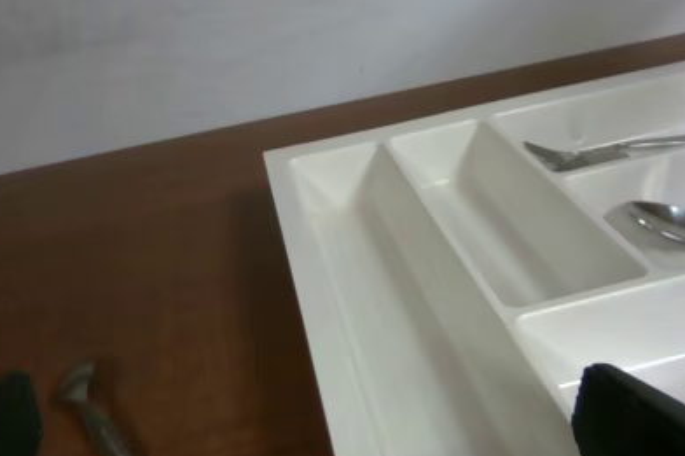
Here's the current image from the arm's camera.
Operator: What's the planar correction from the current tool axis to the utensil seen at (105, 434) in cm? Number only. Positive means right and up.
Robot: [-10.7, -16.8]
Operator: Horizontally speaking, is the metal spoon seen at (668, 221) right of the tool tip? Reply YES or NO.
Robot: YES.
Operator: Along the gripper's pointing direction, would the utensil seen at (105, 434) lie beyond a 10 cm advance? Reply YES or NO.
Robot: YES.
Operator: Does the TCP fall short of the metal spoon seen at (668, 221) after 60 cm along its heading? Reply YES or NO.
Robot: NO.
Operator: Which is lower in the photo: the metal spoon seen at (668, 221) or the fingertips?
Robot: The fingertips.
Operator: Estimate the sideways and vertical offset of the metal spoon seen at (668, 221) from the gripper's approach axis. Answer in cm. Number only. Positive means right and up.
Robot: [23.0, -10.1]
